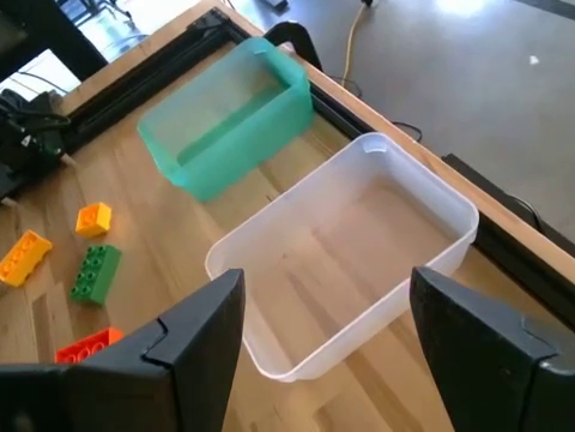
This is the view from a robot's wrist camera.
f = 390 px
Of the surface at (139, 25) and the surface at (225, 359), the camera is farther from the surface at (139, 25).
The surface at (406, 142) is at a depth of 391 millimeters.
The vector from the surface at (225, 359) to the surface at (314, 325) has a length of 254 millimeters.
The camera is separated from the surface at (435, 178) by 283 millimeters.
The real-world distance between the surface at (406, 142) and the surface at (139, 25) is approximately 2919 millimeters.
The distance between the camera and the surface at (86, 229) comes out to 471 millimeters.
